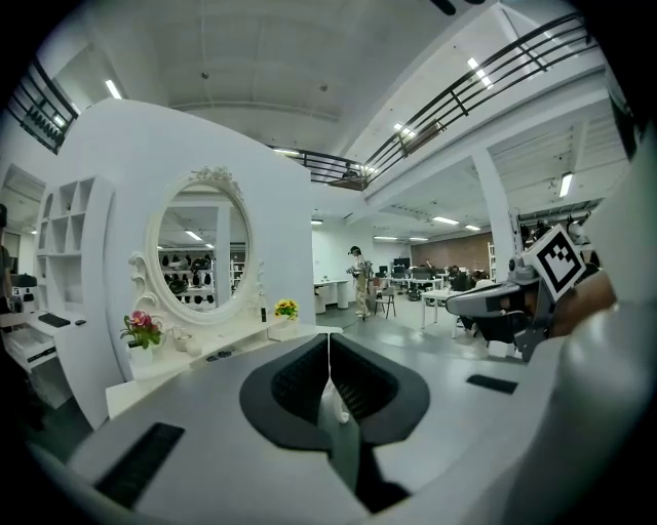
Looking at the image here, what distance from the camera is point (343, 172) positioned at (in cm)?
343.3

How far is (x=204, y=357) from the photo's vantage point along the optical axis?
387 mm

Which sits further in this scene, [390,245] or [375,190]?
[390,245]

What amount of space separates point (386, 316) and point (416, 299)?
2.072 meters

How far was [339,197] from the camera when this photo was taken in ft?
10.956

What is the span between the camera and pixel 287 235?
3.870 feet

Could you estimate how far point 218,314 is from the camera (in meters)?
0.565

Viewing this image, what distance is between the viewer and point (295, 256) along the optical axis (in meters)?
1.196

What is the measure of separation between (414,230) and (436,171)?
351.3 cm

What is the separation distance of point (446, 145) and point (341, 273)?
12.008 feet

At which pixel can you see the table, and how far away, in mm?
[194, 353], 363 mm

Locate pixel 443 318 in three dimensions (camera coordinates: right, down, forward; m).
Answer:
(2.919, 1.470, 3.208)

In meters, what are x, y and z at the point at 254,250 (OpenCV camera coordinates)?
(-0.395, -0.050, 0.790)

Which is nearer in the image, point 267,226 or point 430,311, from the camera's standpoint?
point 267,226

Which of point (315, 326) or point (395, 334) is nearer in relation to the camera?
point (315, 326)

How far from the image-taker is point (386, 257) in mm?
5083

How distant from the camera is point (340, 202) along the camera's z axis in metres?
3.407

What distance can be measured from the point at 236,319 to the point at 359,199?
11.648ft
